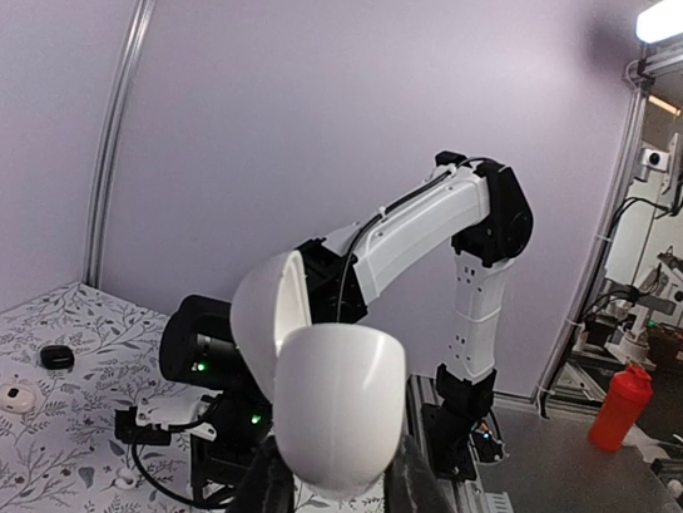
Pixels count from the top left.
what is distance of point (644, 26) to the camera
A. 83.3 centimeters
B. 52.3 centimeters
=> B. 52.3 centimeters
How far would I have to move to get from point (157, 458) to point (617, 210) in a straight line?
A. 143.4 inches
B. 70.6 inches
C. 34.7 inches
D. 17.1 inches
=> C. 34.7 inches
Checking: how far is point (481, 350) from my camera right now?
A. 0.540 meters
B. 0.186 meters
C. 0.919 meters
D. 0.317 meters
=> A. 0.540 meters
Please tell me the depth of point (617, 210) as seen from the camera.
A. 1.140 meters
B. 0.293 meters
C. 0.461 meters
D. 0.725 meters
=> D. 0.725 meters
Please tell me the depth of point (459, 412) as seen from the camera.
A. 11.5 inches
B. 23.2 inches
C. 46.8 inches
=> B. 23.2 inches
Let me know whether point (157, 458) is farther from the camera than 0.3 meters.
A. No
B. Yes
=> B. Yes
